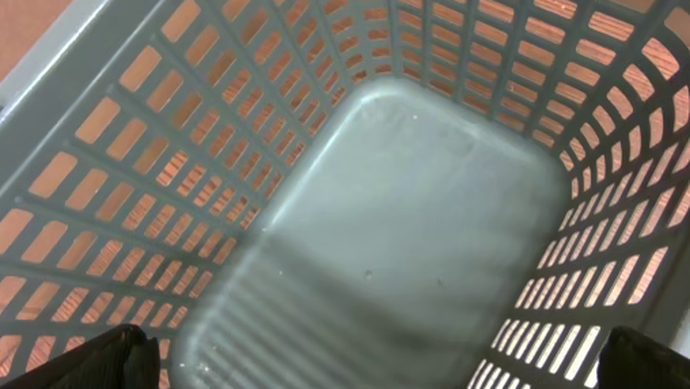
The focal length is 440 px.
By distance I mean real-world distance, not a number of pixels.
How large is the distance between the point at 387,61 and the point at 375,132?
0.193 ft

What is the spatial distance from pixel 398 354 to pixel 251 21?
0.247 m

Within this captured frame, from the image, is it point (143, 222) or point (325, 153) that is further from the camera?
point (325, 153)

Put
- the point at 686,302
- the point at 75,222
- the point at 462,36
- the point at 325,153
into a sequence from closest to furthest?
1. the point at 686,302
2. the point at 75,222
3. the point at 462,36
4. the point at 325,153

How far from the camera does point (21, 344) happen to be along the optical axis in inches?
8.76

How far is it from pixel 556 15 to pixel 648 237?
12.9cm

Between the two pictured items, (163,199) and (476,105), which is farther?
(476,105)

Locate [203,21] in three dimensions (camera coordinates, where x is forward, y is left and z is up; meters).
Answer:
(0.228, 0.072, 0.088)

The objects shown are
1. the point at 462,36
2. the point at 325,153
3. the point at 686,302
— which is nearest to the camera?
the point at 686,302

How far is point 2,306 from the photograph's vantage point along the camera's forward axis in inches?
8.52

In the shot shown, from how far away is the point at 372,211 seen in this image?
0.360 metres

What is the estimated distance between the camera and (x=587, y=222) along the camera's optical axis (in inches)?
10.71

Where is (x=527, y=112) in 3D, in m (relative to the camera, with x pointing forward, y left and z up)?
(0.321, -0.136, 0.061)

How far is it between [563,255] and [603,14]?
0.148m

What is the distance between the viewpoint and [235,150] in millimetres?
307

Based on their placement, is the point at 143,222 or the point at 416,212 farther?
the point at 416,212

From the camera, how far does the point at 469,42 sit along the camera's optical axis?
0.971 feet

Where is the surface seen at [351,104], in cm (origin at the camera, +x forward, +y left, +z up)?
(38.3, -0.6, 7.8)

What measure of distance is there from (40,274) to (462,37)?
28.2cm

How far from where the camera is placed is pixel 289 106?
0.336 m

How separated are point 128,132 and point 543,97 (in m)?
0.262

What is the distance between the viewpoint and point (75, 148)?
0.205 meters

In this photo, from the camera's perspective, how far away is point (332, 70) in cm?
34.6
